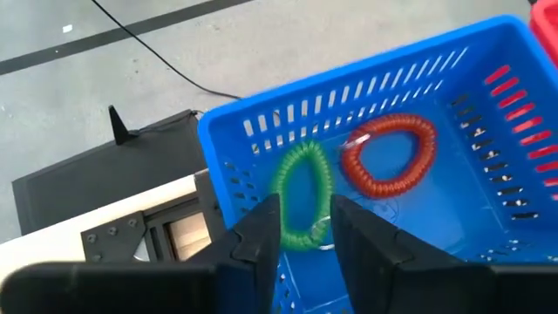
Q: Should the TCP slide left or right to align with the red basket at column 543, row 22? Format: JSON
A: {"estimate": "right"}
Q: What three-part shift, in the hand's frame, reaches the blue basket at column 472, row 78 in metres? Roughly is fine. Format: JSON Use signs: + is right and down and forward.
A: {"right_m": 0.09, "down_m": -0.04, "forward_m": 0.06}
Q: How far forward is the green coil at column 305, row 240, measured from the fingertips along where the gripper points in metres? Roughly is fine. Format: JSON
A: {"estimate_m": 0.03}
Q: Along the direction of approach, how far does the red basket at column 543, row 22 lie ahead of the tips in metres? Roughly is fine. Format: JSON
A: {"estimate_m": 0.05}
